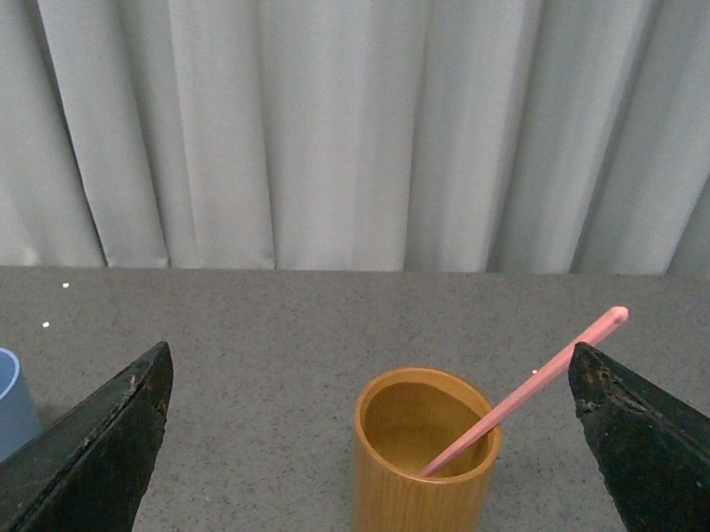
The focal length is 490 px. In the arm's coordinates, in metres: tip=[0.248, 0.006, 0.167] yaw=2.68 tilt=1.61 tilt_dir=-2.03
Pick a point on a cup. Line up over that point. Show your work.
Cup: at (413, 411)
Going straight down, the gripper lands: below the picture
Error right in the picture ≈ 0.047 m
Error up in the picture ≈ 0.154 m
Picture right, in the arm's axes = (cos(yaw), sin(yaw)) = (cos(2.68), sin(2.68)) = (-0.895, 0.445)
Picture up, in the arm's axes = (-sin(yaw), cos(yaw)) = (-0.445, -0.895)
Move = error right × picture right + error up × picture up = 0.047 × (-0.895, 0.445) + 0.154 × (-0.445, -0.895) = (-0.111, -0.117) m
Target = tip + move = (0.248, 0.006) + (-0.111, -0.117) = (0.137, -0.111) m
Length of the move = √((-0.111)² + (-0.117)²) = 0.161 m
Lined up before the move (within 0.02 m)? 0.161 ≥ 0.02, so no
